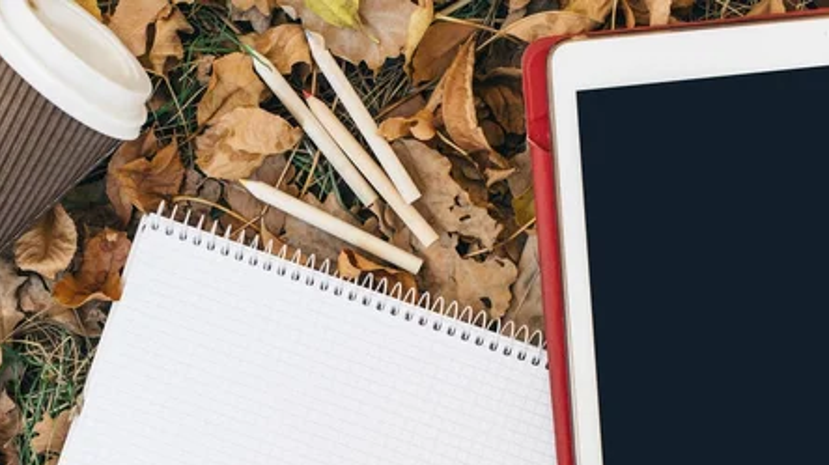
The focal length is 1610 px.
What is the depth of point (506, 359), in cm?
75.3
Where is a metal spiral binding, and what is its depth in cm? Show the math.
Pixel: (355, 290)
Endpoints: (150, 215), (546, 357)
Apparent size = √((546 - 150)² + (357 - 215)²) = 421 px
Actual size ≈ 19.9 cm
Depth = focal length · actual size / apparent size = 1610 · 19.9 / 421 = 76.1 cm
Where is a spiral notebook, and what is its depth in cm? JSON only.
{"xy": [309, 443], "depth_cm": 76.3}
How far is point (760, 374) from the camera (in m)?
0.69
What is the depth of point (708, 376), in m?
0.69
